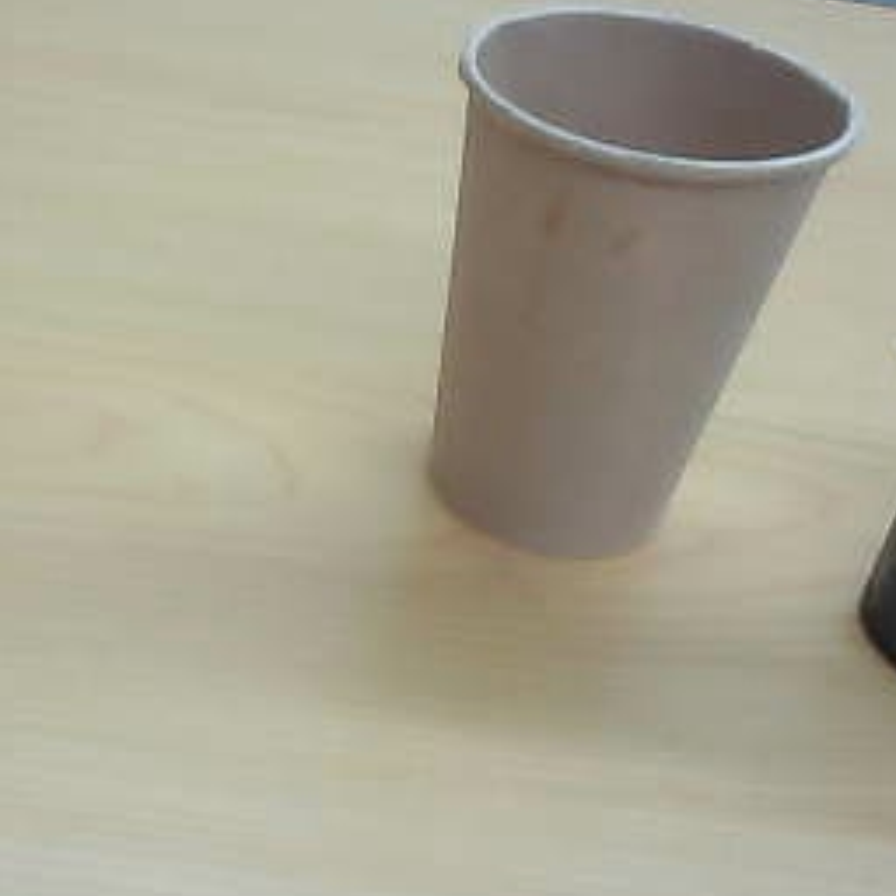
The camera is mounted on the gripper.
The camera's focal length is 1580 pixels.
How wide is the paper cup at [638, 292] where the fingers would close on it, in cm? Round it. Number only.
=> 6
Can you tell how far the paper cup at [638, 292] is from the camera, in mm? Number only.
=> 290
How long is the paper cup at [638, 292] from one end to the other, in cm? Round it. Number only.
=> 11
